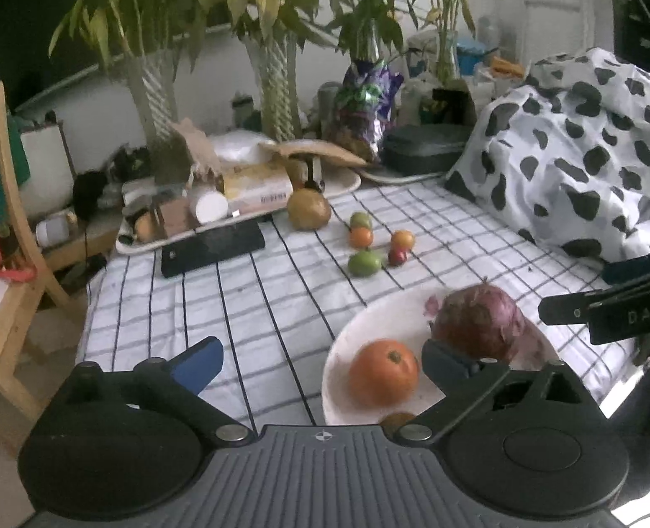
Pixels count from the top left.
Q: Estimate the real-world distance between the white bowl at (x=346, y=346) and the black phone at (x=214, y=249). A rough figure will do.
A: 0.24 m
Q: camera to the orange tomato at (x=384, y=372) distance pls
A rough figure will do.
A: 0.20 m
Q: What's the camera-distance offset of the spot at pixel (x=58, y=288) beyond the cow-print blanket at (x=568, y=158)? A rough figure will do.
A: 0.20 m
Q: Give the depth of the black phone at (x=214, y=249) relative to the camera. A rough figure will do.
A: 0.40 m
Q: Compute the depth of the large red-purple fruit at (x=478, y=323) in camera coordinates. A rough figure will do.
A: 0.19 m
Q: How far away from the viewer does the spot at pixel (x=432, y=361) sit? A rough figure will do.
A: 0.11 m
